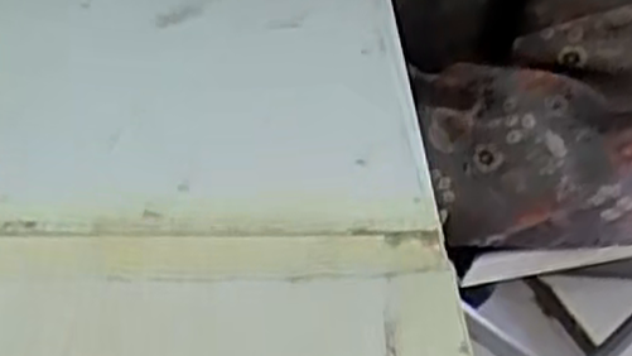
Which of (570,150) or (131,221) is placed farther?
(570,150)

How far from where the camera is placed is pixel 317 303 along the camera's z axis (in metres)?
0.321

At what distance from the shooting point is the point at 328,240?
1.138 feet

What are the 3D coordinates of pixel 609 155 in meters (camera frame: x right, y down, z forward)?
(0.220, -0.016, 0.770)

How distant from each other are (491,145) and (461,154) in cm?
2.4

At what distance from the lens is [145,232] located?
347 millimetres

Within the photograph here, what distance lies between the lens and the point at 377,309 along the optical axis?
317mm

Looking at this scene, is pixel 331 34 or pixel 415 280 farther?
pixel 331 34

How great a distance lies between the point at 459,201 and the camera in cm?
76.3

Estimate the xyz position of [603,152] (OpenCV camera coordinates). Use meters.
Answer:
(0.216, -0.019, 0.772)

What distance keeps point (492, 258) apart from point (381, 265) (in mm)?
497

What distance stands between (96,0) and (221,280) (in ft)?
0.770

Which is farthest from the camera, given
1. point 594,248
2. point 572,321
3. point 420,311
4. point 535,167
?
point 572,321

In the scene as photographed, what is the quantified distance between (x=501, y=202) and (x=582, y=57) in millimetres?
127

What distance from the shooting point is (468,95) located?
789 mm

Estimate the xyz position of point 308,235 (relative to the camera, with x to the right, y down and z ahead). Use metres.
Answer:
(-0.003, 0.020, 0.350)

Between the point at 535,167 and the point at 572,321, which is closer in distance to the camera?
the point at 535,167

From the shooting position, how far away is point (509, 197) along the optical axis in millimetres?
761

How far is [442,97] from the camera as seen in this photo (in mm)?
798

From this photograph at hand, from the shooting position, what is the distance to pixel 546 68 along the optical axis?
78.6 cm

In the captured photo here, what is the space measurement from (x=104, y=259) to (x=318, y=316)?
0.079m

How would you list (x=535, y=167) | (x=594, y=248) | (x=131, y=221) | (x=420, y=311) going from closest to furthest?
(x=420, y=311)
(x=131, y=221)
(x=535, y=167)
(x=594, y=248)
